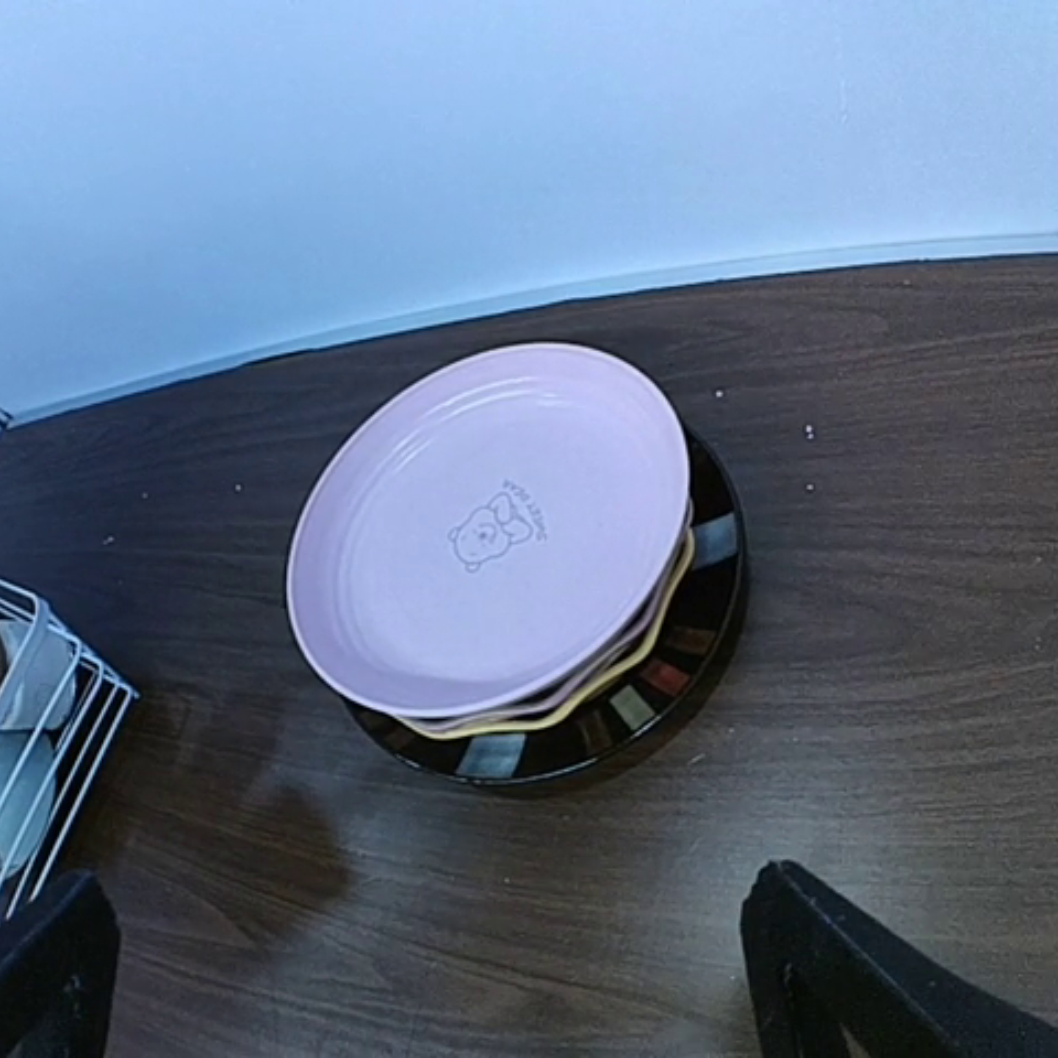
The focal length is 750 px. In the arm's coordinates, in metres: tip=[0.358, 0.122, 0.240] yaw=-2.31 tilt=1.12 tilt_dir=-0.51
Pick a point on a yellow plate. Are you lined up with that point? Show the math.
Yellow plate: pixel (534, 721)
Spot straight below the gripper: (678, 966)
Gap right in the picture ≈ -0.040 m
Gap up in the picture ≈ 0.104 m
Picture right, in the arm's axes = (cos(yaw), sin(yaw)) = (cos(-2.31), sin(-2.31)) = (-0.674, -0.739)
Picture up, in the arm's axes = (-sin(yaw), cos(yaw)) = (0.739, -0.674)
Move = gap right · picture right + gap up · picture up = -0.040 · (-0.674, -0.739) + 0.104 · (0.739, -0.674) = (0.104, -0.041) m
Goal = tip + move = (0.358, 0.122) + (0.104, -0.041) = (0.462, 0.081) m
Length of the move = √(0.104² + (-0.041)²) = 0.112 m
Lined up (within 0.02 m)? 0.112 ≥ 0.02, so no
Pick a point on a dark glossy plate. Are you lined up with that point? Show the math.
Dark glossy plate: pixel (706, 627)
Spot straight below the gripper: (678, 966)
Gap right in the picture ≈ 0.037 m
Gap up in the picture ≈ 0.136 m
Picture right, in the arm's axes = (cos(yaw), sin(yaw)) = (cos(-2.31), sin(-2.31)) = (-0.674, -0.739)
Picture up, in the arm's axes = (-sin(yaw), cos(yaw)) = (0.739, -0.674)
Move = gap right · picture right + gap up · picture up = 0.037 · (-0.674, -0.739) + 0.136 · (0.739, -0.674) = (0.076, -0.119) m
Goal = tip + move = (0.358, 0.122) + (0.076, -0.119) = (0.434, 0.003) m
Length of the move = √(0.076² + (-0.119)²) = 0.141 m
Lined up (within 0.02 m)? 0.141 ≥ 0.02, so no
